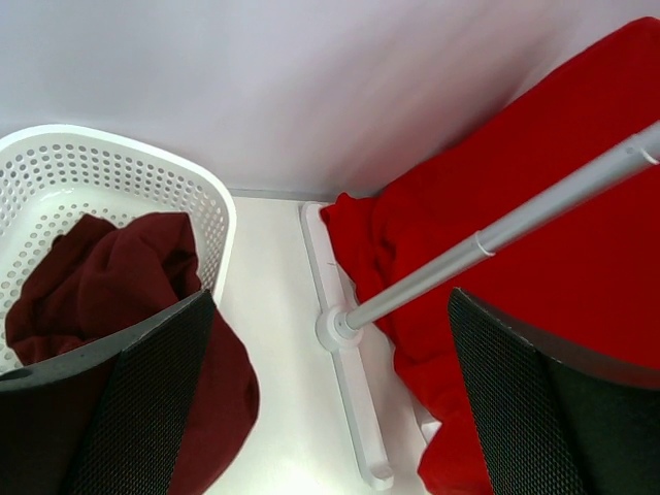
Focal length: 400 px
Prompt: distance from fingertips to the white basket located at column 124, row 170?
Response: ~40.5 cm

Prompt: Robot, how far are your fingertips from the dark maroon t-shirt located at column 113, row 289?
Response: ~25.6 cm

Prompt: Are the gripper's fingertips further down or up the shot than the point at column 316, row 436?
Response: up

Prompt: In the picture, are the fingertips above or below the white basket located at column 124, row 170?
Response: below

